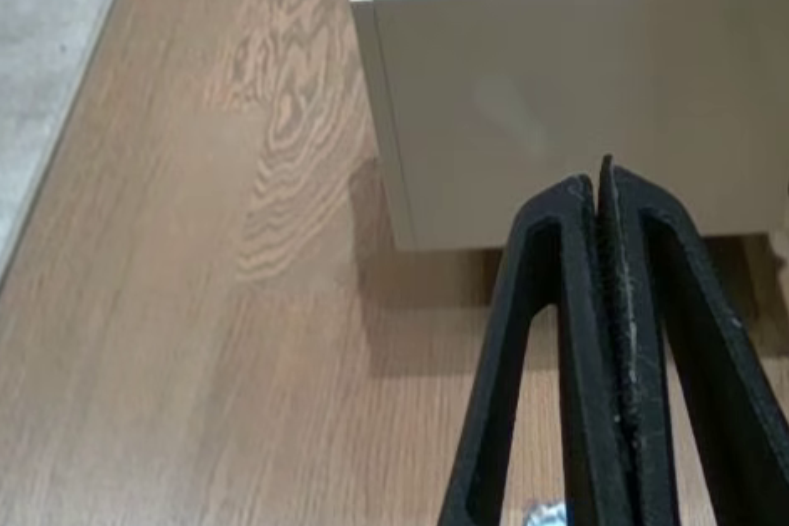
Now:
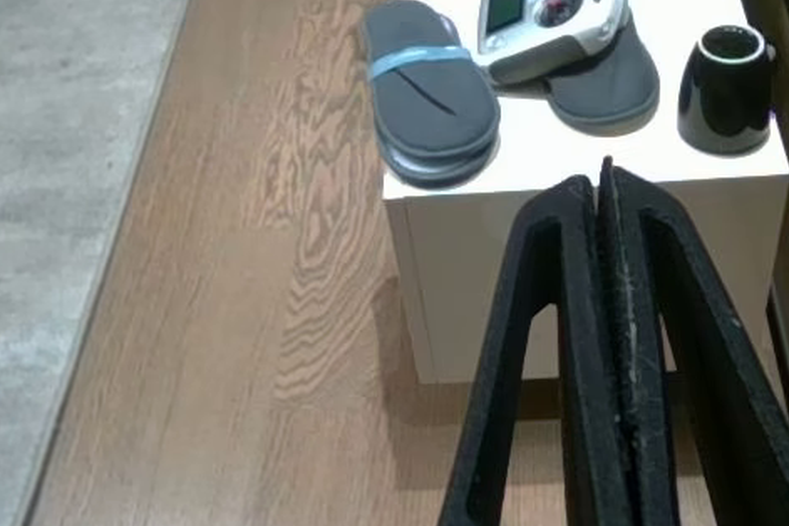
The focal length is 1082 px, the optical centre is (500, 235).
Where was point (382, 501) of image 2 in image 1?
[354, 390]
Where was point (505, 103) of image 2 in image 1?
out of view
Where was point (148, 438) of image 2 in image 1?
[91, 324]
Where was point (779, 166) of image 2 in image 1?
out of view
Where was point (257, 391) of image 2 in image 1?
[215, 274]
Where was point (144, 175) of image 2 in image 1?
[100, 58]
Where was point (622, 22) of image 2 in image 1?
out of view
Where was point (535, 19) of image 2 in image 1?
out of view
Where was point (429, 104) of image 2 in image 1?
out of view
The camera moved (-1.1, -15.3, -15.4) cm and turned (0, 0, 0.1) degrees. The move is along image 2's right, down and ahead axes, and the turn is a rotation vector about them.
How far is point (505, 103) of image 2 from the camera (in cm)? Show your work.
Match in image 1: out of view, so can't triangulate
Estimated depth ≈ 108.3 cm
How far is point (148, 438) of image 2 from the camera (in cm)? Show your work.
Match in image 1: (91, 324)
Lens distortion: small
With the camera's turn undone = (91, 324) rotated by (0, 0, -0.1) degrees = (91, 325)
Disparity in y = 325 − 438 = -113 px
Pixels from centre = 325 − 235 = 90 px
Depth = (focal length × move down − pixels from centre × move ahead) ÷ disparity = (1082 × (-15.3) − 90 × (-15.4)) ÷ (-113) = (-16554.6 − (-1386)) ÷ (-113) = -15168.6 ÷ (-113) = 134.2 cm
